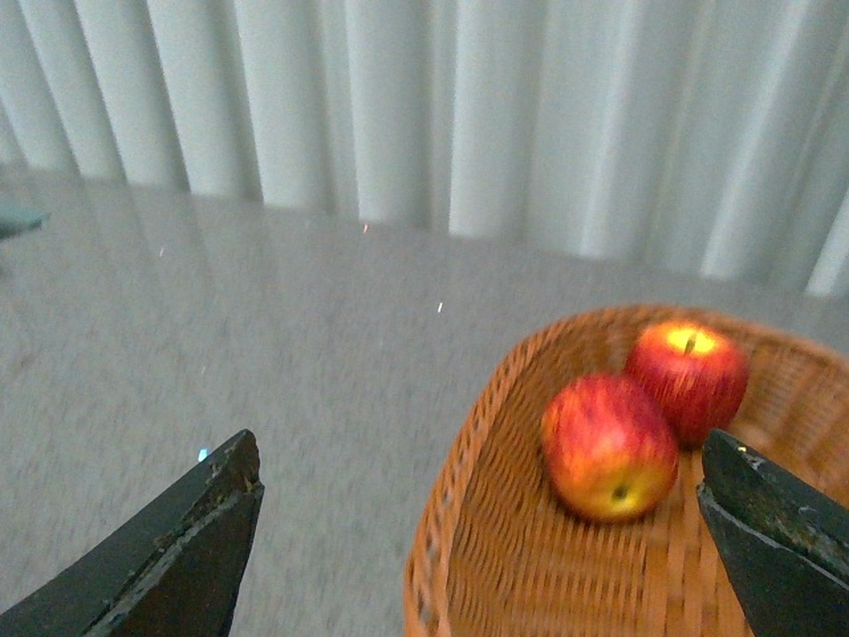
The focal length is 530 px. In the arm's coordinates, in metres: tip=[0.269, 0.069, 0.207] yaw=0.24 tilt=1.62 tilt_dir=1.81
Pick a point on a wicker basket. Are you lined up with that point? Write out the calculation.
Wicker basket: at (502, 563)
Going straight down, the gripper lands: below the picture
Offset right in the picture ≈ 0.032 m
Offset up in the picture ≈ 0.101 m
Picture right, in the arm's axes = (cos(yaw), sin(yaw)) = (cos(0.24), sin(0.24)) = (0.971, 0.238)
Picture up, in the arm's axes = (-sin(yaw), cos(yaw)) = (-0.238, 0.971)
Move = offset right × picture right + offset up × picture up = 0.032 × (0.971, 0.238) + 0.101 × (-0.238, 0.971) = (0.007, 0.106) m
Target = tip + move = (0.269, 0.069) + (0.007, 0.106) = (0.276, 0.175) m
Distance to move = √(0.007² + 0.106²) = 0.106 m
Lined up (within 0.02 m)? 0.106 ≥ 0.02, so no
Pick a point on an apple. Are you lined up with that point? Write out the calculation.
Apple: at (608, 441)
Going straight down, the gripper lands: below the picture
Offset right in the picture ≈ 0.082 m
Offset up in the picture ≈ 0.120 m
Picture right, in the arm's axes = (cos(yaw), sin(yaw)) = (cos(0.24), sin(0.24)) = (0.971, 0.238)
Picture up, in the arm's axes = (-sin(yaw), cos(yaw)) = (-0.238, 0.971)
Move = offset right × picture right + offset up × picture up = 0.082 × (0.971, 0.238) + 0.120 × (-0.238, 0.971) = (0.051, 0.136) m
Target = tip + move = (0.269, 0.069) + (0.051, 0.136) = (0.320, 0.205) m
Distance to move = √(0.051² + 0.136²) = 0.145 m
Lined up (within 0.02 m)? 0.145 ≥ 0.02, so no
